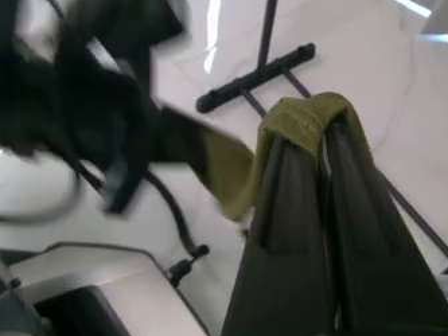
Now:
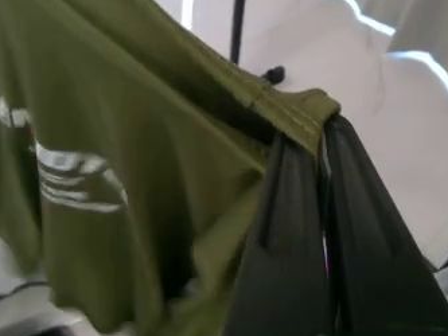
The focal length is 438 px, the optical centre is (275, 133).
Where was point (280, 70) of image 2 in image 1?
[311, 47]
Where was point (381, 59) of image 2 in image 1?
[414, 41]
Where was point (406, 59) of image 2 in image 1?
[440, 42]
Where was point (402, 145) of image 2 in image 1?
[430, 131]
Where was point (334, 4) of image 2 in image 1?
out of view
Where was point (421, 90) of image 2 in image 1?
out of view
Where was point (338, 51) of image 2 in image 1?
[370, 31]
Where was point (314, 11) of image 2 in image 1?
out of view
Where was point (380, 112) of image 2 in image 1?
[409, 95]
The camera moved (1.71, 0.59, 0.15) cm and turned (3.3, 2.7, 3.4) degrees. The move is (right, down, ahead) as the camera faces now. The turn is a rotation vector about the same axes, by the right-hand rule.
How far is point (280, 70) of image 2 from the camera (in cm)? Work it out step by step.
In image 1: (311, 47)
Lens distortion: small
Corrected for the turn = (311, 47) rotated by (-3.3, -2.7, -3.4) degrees = (286, 72)
Disparity in x = 286 − 280 = 6 px, too small to triangulate
Estimated depth ≈ 132.6 cm
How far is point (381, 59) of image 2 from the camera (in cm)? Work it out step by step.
In image 1: (414, 41)
Lens distortion: small
Corrected for the turn = (414, 41) rotated by (-3.3, -2.7, -3.4) degrees = (385, 61)
Disparity in x = 385 − 381 = 4 px, too small to triangulate
Estimated depth ≈ 147.2 cm
